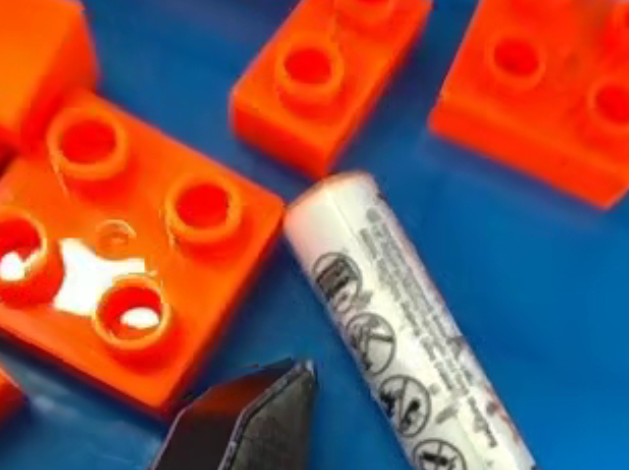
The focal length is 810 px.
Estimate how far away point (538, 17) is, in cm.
12.6
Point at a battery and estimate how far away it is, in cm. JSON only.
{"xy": [412, 355], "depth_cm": 10.5}
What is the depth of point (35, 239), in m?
0.10
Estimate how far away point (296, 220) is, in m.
0.11
